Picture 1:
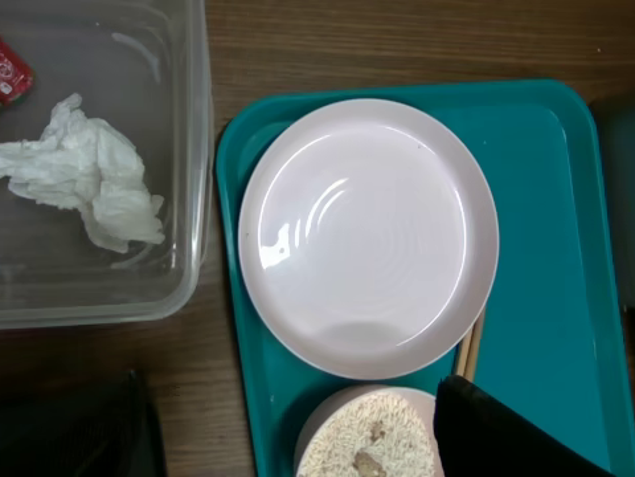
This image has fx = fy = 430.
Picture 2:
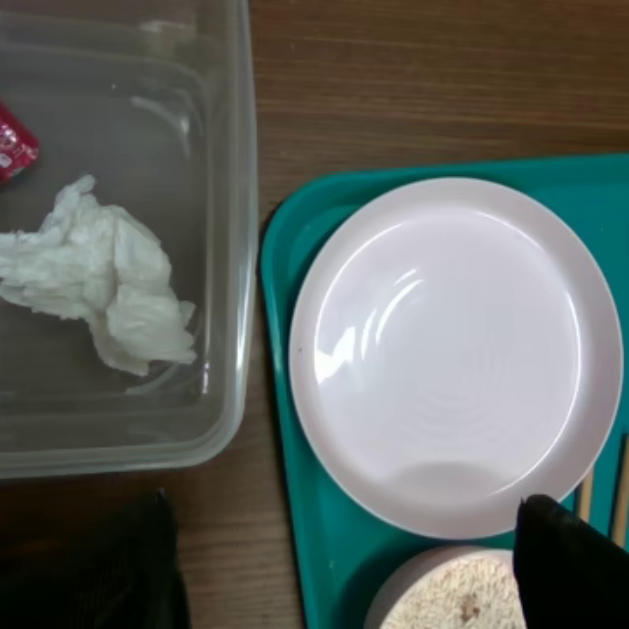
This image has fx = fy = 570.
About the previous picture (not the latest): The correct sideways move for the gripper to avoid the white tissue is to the right.
